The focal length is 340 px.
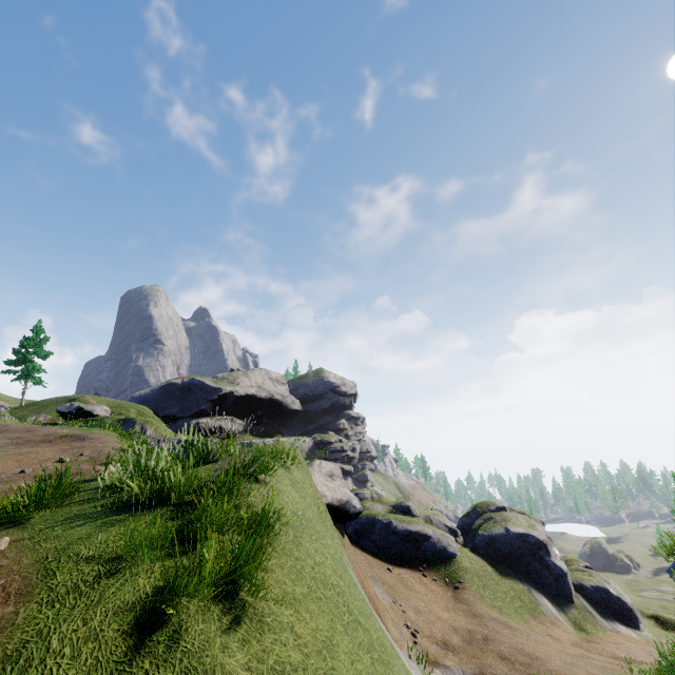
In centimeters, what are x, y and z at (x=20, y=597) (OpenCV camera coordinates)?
(-326, 268, 348)

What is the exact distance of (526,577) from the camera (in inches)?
827

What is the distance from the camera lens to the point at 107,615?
3.47 meters

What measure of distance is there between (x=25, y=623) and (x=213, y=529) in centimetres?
204

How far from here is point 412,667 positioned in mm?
9227

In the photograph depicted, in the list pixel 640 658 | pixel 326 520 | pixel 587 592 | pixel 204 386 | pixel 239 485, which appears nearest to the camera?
pixel 239 485

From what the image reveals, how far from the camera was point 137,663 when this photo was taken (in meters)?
3.23

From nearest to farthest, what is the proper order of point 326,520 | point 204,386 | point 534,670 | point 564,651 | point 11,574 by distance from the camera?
point 11,574 → point 326,520 → point 534,670 → point 564,651 → point 204,386

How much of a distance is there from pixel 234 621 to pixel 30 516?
3.85m

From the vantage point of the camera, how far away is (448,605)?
659 inches

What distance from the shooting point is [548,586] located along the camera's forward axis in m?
21.0

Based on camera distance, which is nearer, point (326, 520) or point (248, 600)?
point (248, 600)

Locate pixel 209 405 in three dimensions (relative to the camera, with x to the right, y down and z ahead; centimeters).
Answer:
(-1876, 996, 4941)

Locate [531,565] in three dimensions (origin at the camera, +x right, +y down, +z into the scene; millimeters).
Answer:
(12293, 14504, 21438)

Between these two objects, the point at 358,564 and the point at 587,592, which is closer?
the point at 358,564

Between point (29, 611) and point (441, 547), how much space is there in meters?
21.5

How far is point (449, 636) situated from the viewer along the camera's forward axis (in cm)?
1426

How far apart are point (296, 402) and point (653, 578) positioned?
7819 cm

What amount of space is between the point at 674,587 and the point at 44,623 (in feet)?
318

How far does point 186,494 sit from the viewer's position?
604 cm

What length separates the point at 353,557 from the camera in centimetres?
1375

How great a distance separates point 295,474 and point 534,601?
18.5m

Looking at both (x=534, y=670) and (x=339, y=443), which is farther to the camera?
(x=339, y=443)
